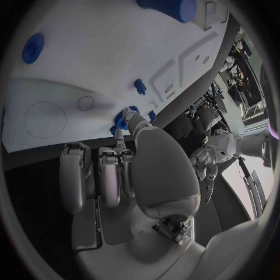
Tell me the distance from the viewpoint to the board at 105,58. [centimetres] 5.0cm
Depth reading at point 188,100 (centimetres)? 37.5cm
Which is nearer in depth, point 202,175 or point 194,132? point 202,175
Ranking point 154,106 and point 154,65 by distance from the camera, which comes out farther? point 154,106
how far away is point 152,52 from the camera in this shot
[centimetres] 7.2cm
